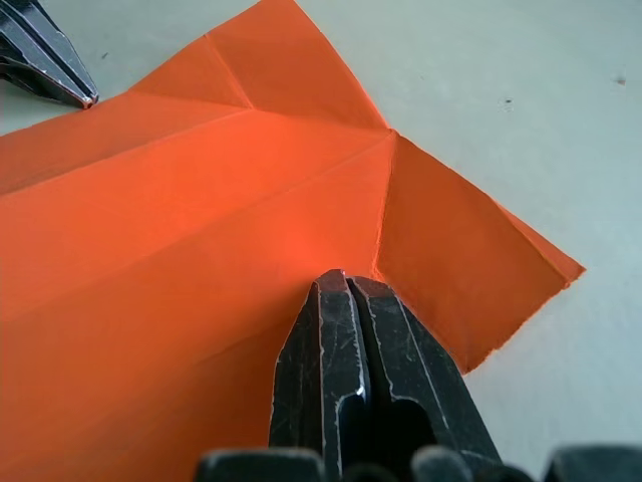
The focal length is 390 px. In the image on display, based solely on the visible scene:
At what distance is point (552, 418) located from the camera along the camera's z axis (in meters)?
0.090

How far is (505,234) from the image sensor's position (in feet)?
0.353

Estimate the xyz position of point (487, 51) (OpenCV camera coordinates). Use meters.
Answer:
(0.068, -0.077, 0.160)

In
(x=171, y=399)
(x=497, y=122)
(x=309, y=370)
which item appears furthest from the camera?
(x=497, y=122)

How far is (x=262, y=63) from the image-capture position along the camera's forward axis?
0.148 m

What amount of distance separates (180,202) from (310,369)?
0.073 metres

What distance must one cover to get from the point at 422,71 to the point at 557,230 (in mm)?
79

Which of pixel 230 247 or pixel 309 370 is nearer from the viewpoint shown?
pixel 309 370

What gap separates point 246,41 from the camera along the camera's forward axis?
0.154 metres

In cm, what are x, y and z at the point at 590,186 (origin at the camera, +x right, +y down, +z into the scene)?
(8.7, -1.7, 12.5)

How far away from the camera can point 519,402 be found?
0.091 meters

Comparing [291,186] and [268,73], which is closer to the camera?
[291,186]

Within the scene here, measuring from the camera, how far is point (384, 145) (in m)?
0.128

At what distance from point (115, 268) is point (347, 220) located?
0.214 feet

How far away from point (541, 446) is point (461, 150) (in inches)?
3.50

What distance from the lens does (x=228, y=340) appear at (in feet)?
0.308

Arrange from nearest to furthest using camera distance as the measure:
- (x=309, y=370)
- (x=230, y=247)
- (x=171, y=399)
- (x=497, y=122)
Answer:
(x=309, y=370) → (x=171, y=399) → (x=230, y=247) → (x=497, y=122)

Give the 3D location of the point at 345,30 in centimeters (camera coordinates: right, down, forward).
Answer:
(1.0, -8.6, 16.1)

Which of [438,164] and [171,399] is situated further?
[438,164]

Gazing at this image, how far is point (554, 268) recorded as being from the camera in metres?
0.106

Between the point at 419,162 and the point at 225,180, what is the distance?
6.1 cm

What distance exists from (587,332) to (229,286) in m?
0.093

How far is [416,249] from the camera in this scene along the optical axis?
110mm
